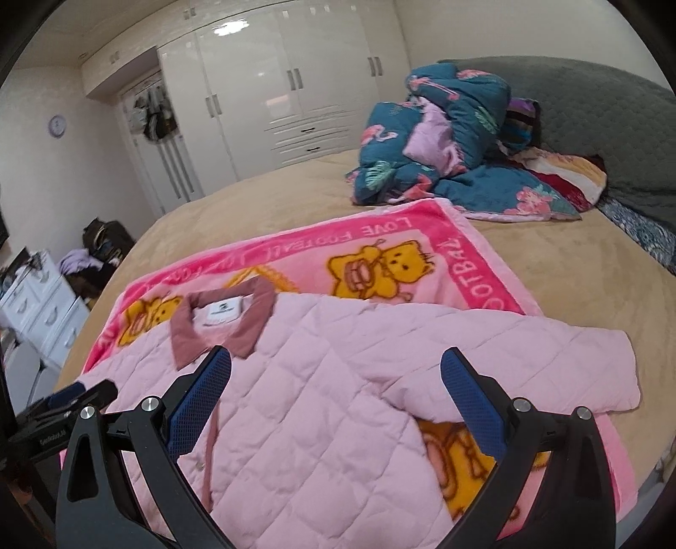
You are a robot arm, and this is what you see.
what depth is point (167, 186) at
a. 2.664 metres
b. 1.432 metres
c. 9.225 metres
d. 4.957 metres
a.
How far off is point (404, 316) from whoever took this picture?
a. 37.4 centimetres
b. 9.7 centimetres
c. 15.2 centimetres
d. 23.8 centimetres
a.
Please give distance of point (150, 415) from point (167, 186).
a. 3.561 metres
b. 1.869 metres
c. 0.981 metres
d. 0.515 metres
a.
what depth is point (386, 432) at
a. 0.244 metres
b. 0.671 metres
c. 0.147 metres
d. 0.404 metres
a.
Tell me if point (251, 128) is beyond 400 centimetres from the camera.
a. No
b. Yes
a.
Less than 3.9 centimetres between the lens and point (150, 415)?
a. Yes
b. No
b.
